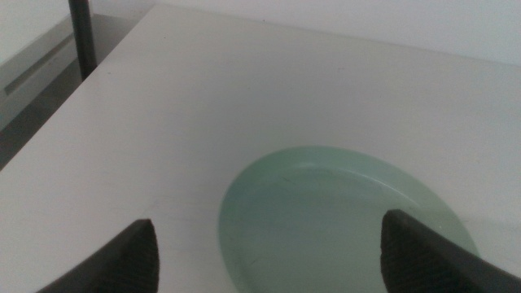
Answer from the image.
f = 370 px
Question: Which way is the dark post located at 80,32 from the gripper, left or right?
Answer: left

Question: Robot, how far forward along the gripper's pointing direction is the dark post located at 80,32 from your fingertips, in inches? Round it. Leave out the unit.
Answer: 11

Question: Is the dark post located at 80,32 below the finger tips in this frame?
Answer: no

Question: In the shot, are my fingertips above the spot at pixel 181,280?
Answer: yes

